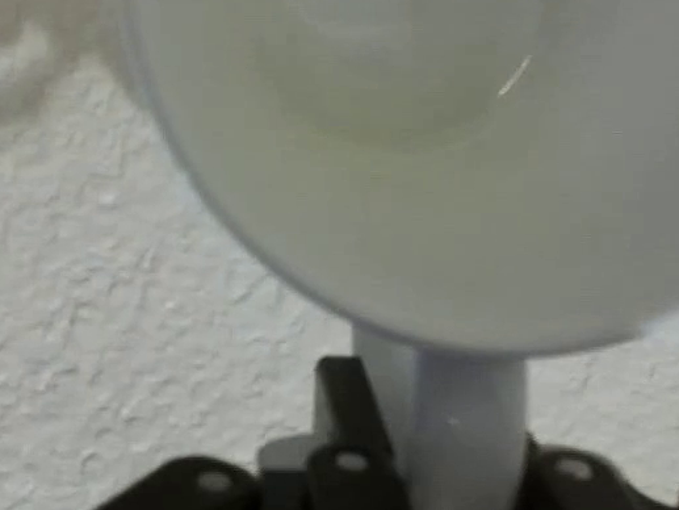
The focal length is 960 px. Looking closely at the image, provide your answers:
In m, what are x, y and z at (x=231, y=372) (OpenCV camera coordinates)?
(-0.030, 0.033, 0.268)

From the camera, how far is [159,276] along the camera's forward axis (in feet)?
0.876

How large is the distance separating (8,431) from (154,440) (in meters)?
0.040

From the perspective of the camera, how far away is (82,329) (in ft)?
0.852

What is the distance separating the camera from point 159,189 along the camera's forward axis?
27.1cm

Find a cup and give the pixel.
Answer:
(586, 149)

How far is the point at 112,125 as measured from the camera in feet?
0.888

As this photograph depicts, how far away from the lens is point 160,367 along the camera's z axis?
26.3cm

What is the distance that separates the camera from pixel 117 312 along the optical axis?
0.262 metres

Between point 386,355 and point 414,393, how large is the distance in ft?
0.043

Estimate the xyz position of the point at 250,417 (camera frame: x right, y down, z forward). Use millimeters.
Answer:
(-25, 46, 268)

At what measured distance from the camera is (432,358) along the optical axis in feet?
0.431

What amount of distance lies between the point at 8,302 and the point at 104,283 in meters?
0.027

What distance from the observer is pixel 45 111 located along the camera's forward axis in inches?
10.51
